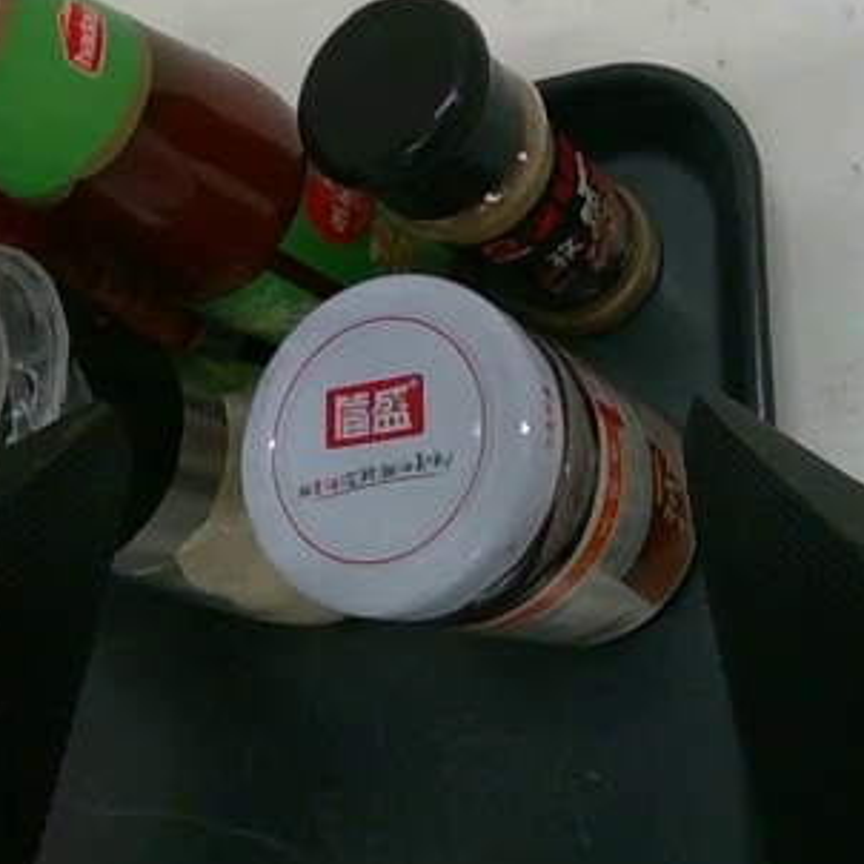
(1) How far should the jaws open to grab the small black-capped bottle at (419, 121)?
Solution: 3.5 cm or so.
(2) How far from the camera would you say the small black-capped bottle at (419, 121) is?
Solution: Close to 20.6 cm.
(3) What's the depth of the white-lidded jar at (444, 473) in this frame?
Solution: 19.0 cm from the camera.
